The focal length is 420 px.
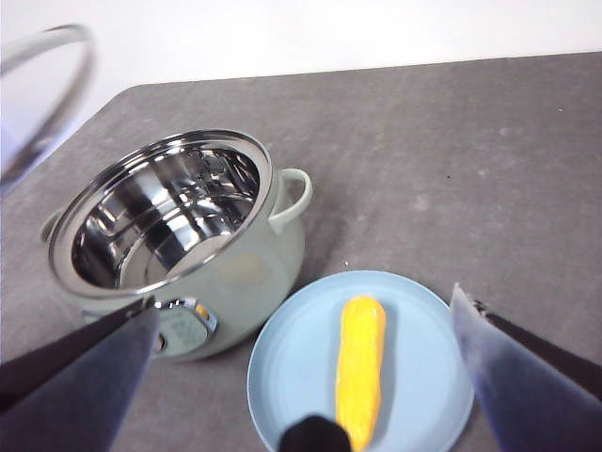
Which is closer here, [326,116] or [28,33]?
[326,116]

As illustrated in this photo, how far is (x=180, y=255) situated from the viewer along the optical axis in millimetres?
524

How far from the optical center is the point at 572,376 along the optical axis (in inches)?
3.38

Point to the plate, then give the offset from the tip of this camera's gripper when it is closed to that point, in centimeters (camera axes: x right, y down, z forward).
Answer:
(293, 376), offset (-1.5, 11.7, 26.8)

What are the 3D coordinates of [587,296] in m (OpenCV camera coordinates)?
(0.253, 0.065, 0.387)

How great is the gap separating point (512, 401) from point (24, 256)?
28.91 inches

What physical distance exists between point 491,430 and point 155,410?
1.001ft

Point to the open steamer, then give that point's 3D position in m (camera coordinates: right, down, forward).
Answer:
(254, 254), at (-0.049, 0.027, 0.384)

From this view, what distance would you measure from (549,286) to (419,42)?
48.6cm

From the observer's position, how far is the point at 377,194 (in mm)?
550

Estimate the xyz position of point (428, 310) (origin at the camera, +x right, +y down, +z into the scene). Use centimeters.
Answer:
(11.4, 8.2, 40.5)

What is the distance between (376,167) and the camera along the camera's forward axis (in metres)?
0.587

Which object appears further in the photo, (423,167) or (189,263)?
(423,167)

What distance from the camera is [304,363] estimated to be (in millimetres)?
407

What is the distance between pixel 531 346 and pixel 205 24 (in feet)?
2.887

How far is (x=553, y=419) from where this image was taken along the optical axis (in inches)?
3.49

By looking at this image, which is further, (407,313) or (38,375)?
(407,313)

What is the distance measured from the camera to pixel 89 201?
18.33 inches

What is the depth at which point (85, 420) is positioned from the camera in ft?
0.304
